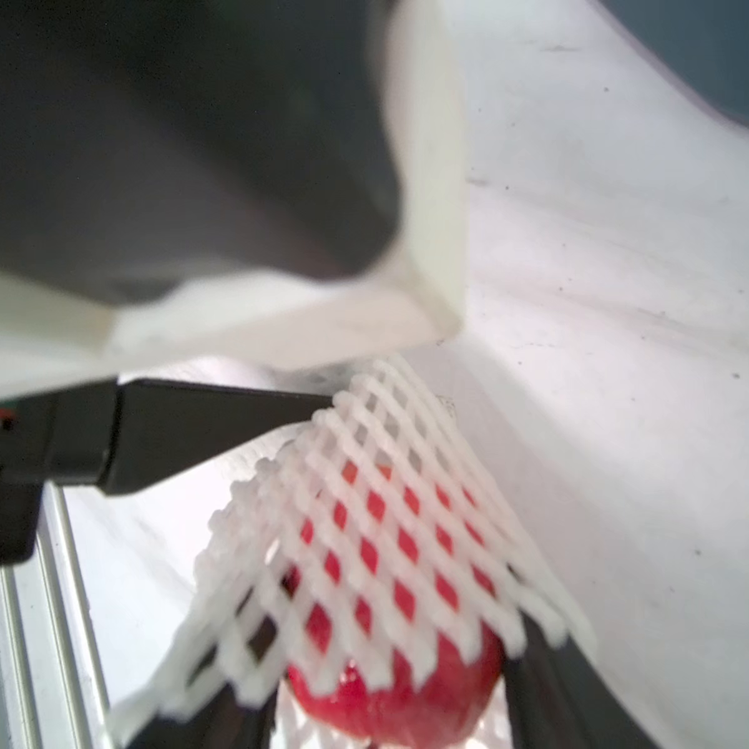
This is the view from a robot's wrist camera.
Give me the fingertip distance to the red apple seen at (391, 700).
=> The gap is 20 millimeters.
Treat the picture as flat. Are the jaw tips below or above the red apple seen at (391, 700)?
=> In the picture, the jaw tips are above the red apple seen at (391, 700).
